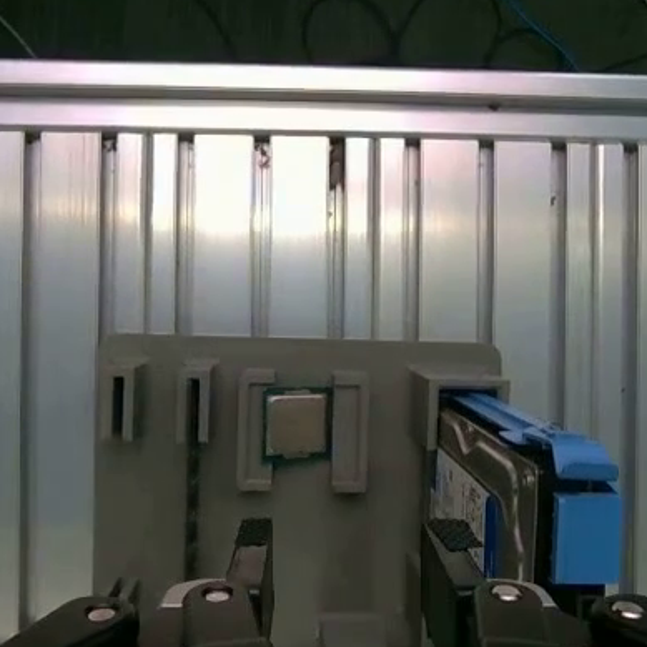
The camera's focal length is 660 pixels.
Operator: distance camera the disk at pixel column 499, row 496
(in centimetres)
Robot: 22.2 centimetres
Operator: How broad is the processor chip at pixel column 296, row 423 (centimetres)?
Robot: 3.0 centimetres
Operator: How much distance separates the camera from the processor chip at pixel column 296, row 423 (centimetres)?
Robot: 33.0 centimetres
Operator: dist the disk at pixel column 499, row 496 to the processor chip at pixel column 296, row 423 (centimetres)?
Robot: 12.9 centimetres
